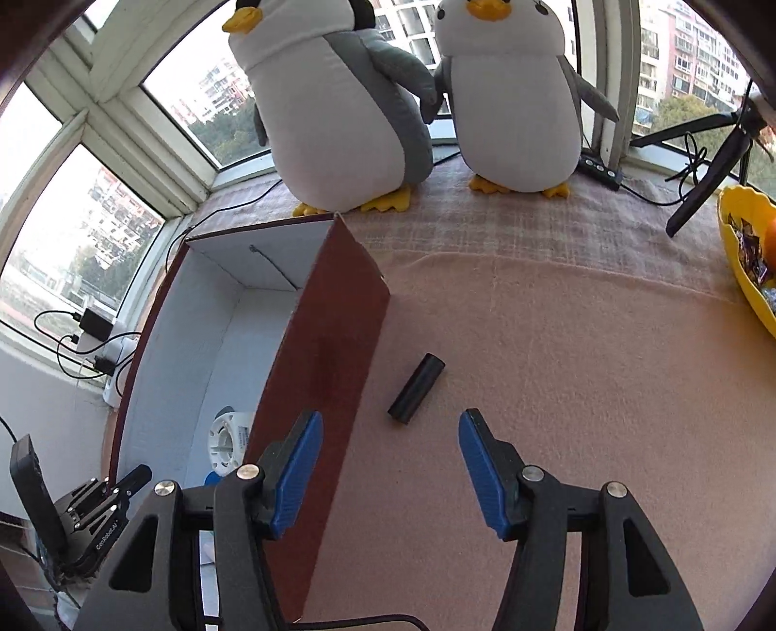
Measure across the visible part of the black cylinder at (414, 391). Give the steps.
Real span ≈ 5.2 cm
Edge pixels: (395, 420), (437, 358)
Span in pixels = √((437 - 395)² + (420 - 358)²) = 75 px
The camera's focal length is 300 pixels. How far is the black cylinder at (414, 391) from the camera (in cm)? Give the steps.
Depth = focal length × real span / span in pixels = 300 × 5.2 / 75 = 20.8 cm
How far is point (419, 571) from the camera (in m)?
0.17
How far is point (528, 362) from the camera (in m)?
0.20
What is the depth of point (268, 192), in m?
0.41
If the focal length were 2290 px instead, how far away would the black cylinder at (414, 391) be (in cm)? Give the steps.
Depth = focal length × real span / span in pixels = 2290 × 5.2 / 75 = 158.8 cm
